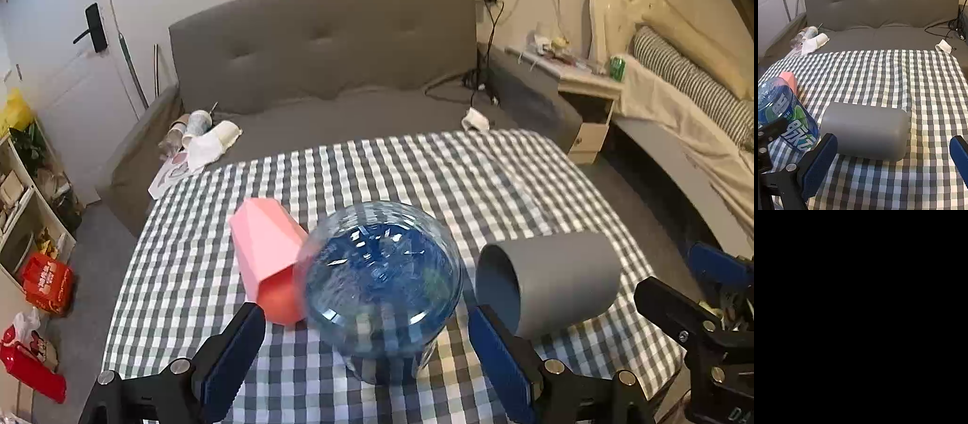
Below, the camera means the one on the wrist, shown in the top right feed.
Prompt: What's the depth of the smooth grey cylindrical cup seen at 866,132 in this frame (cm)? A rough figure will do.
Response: 17 centimetres

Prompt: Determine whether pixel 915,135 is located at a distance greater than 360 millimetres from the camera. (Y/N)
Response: N

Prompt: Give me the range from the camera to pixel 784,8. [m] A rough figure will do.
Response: 1.14 metres

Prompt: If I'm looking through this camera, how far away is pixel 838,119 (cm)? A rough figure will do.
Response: 18 centimetres

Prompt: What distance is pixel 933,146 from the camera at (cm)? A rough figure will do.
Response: 20 centimetres

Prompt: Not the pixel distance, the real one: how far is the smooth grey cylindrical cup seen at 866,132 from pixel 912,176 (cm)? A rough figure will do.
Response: 9 centimetres

